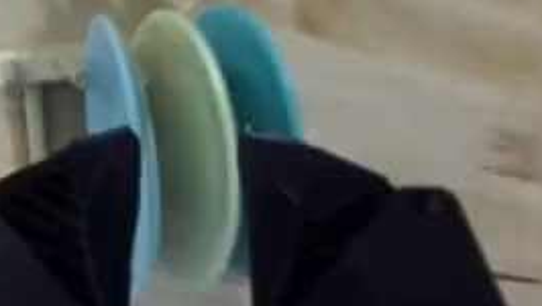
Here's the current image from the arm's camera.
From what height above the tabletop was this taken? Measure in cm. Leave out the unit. 36.2
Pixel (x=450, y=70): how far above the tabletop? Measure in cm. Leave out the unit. 0.0
